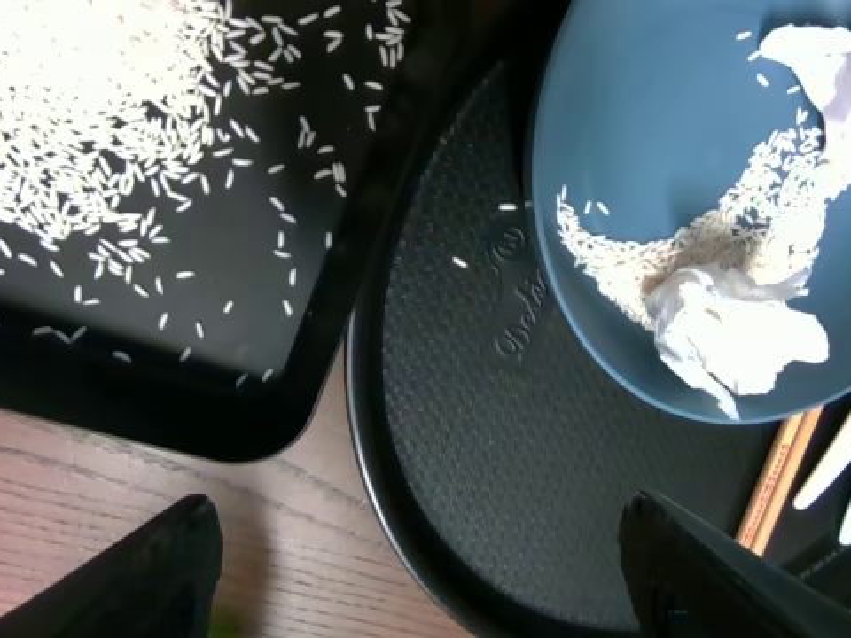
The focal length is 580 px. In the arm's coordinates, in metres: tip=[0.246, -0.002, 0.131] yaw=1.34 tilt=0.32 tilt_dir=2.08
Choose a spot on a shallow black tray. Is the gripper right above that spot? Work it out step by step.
Shallow black tray: pixel (84, 337)
Going straight down, the gripper lands at: (339, 329)
Error right in the image ≈ -0.092 m
Error up in the image ≈ -0.001 m
Image right, in the arm's axes = (cos(yaw), sin(yaw)) = (cos(1.34), sin(1.34)) = (0.229, 0.973)
Image up, in the arm's axes = (-sin(yaw), cos(yaw)) = (-0.973, 0.229)
Move = error right × image right + error up × image up = -0.092 × (0.229, 0.973) + (-0.001) × (-0.973, 0.229) = (-0.020, -0.090) m
Target = tip + move = (0.246, -0.002) + (-0.020, -0.090) = (0.226, -0.092) m
Distance to move = √((-0.020)² + (-0.090)²) = 0.092 m
Lined up (within 0.02 m)? 0.092 ≥ 0.02, so no
